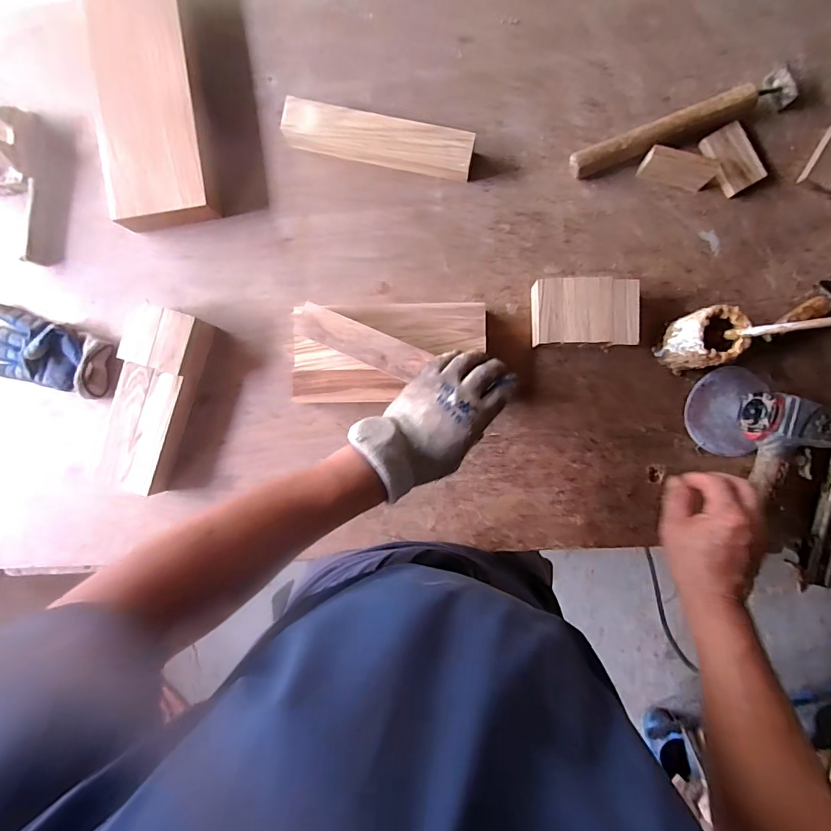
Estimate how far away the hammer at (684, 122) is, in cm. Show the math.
Edge pixels: (572, 174), (796, 82)
Actual span across the line of sight ≈ 30.6 cm
Span in the image = √((796 - 572)² + (174 - 82)²) = 242 px
Focal length ≈ 430 px
Distance from the camera = focal length × actual span / span in the image = 430 × 30.6 / 242 = 54.4 cm
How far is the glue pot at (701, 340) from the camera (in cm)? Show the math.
Edge pixels: (653, 352), (751, 326)
Actual span across the line of sight ≈ 12.5 cm
Span in the image = √((751 - 653)² + (352 - 326)²) = 101 px
Distance from the camera = focal length × actual span / span in the image = 430 × 12.5 / 101 = 53.2 cm
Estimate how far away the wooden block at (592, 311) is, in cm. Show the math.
Edge pixels: (530, 312), (640, 310)
Actual span across the line of sight ≈ 14.4 cm
Span in the image = √((640 - 530)² + (312 - 310)²) = 110 px
Distance from the camera = focal length × actual span / span in the image = 430 × 14.4 / 110 = 56.3 cm
